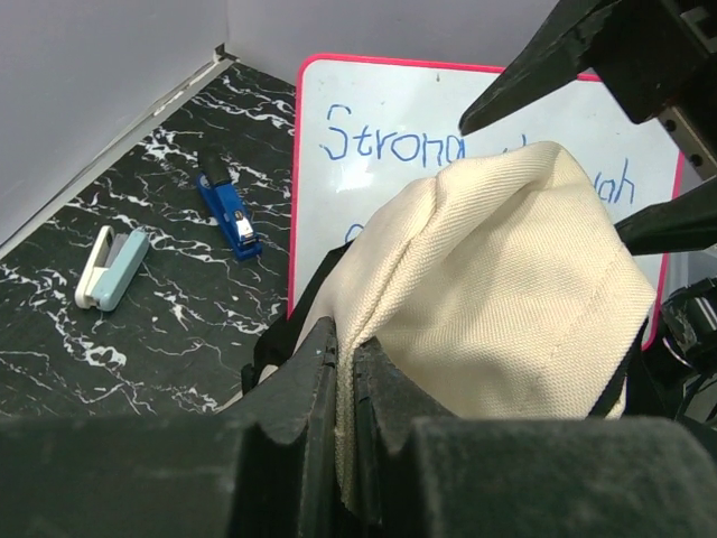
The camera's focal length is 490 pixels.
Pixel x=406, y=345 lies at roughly 15.4 cm from the camera.
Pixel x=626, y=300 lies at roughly 14.3 cm from the camera.
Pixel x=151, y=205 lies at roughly 62.5 cm from the camera.
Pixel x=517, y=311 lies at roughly 15.1 cm from the camera.
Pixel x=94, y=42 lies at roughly 59.4 cm from the camera.
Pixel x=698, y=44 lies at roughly 18.8 cm from the camera.
